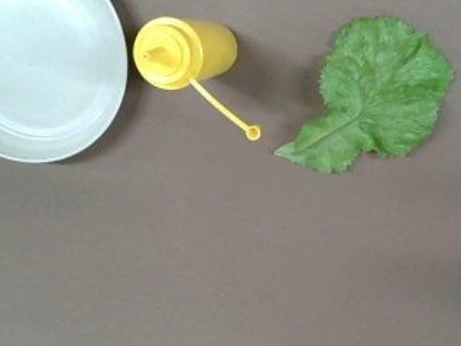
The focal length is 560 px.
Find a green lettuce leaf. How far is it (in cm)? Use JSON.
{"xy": [376, 91], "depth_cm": 49.7}
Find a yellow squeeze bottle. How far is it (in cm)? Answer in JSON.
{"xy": [181, 52], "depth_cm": 36.4}
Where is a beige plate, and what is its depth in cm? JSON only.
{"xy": [18, 45], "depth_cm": 51.2}
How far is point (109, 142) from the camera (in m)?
0.541
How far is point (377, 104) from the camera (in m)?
0.499
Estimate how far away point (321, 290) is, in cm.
57.0
